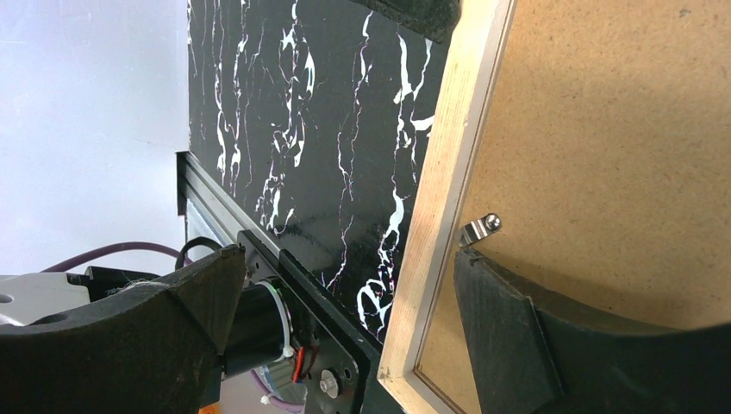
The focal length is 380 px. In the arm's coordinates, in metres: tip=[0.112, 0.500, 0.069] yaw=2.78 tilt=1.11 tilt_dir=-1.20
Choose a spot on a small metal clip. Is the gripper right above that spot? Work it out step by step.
Small metal clip: pixel (485, 226)
Spot straight below the gripper: (400, 244)
Gap right in the picture ≈ 0.036 m
Gap up in the picture ≈ 0.012 m
Picture right, in the arm's axes = (cos(yaw), sin(yaw)) = (cos(2.78), sin(2.78)) = (-0.935, 0.354)
Picture up, in the arm's axes = (-sin(yaw), cos(yaw)) = (-0.354, -0.935)
Move = gap right · picture right + gap up · picture up = 0.036 · (-0.935, 0.354) + 0.012 · (-0.354, -0.935) = (-0.038, 0.002) m
Target = tip + move = (0.112, 0.500) + (-0.038, 0.002) = (0.074, 0.502) m
Distance to move = √((-0.038)² + 0.002²) = 0.038 m
Lined up (within 0.02 m)? 0.038 ≥ 0.02, so no
